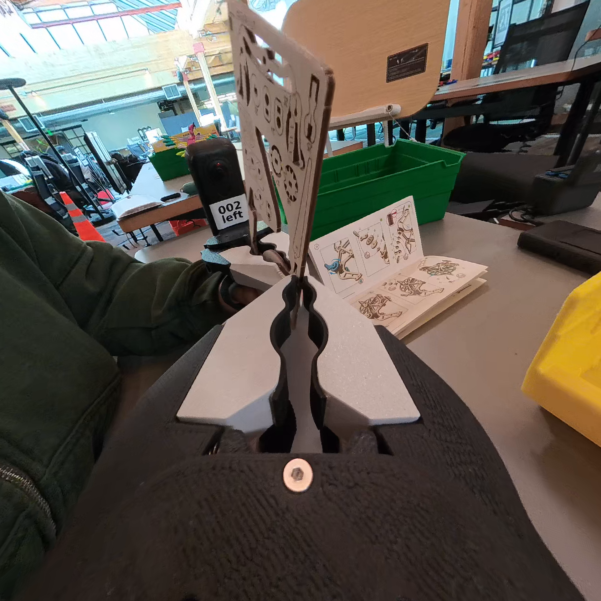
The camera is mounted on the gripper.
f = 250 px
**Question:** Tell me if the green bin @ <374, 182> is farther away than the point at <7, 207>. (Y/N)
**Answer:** Y.

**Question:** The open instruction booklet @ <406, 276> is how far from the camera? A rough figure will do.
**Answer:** About 33 centimetres.

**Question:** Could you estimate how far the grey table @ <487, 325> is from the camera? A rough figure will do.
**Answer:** About 25 centimetres.

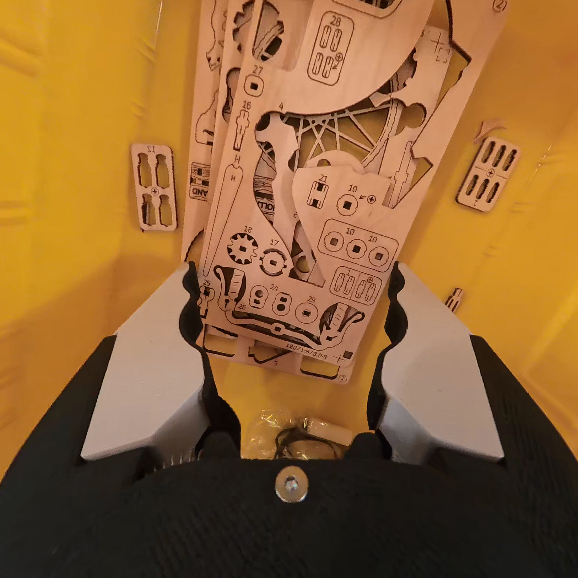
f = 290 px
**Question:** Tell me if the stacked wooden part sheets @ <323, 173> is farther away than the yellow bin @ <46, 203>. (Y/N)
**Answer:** Y.

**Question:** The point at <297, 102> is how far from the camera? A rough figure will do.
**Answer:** About 12 centimetres.

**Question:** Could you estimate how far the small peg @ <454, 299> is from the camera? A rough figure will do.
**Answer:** About 15 centimetres.

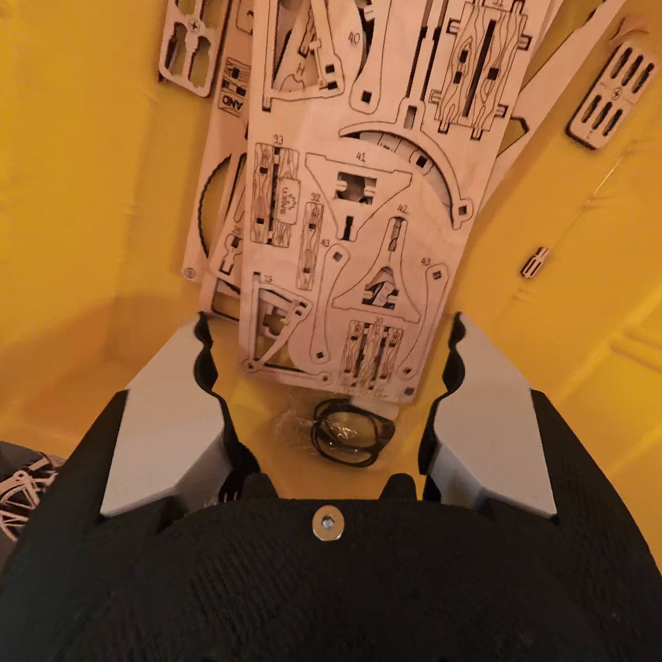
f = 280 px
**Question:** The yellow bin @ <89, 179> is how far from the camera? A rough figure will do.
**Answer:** About 10 centimetres.

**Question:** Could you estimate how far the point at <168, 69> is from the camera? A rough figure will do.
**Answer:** About 10 centimetres.

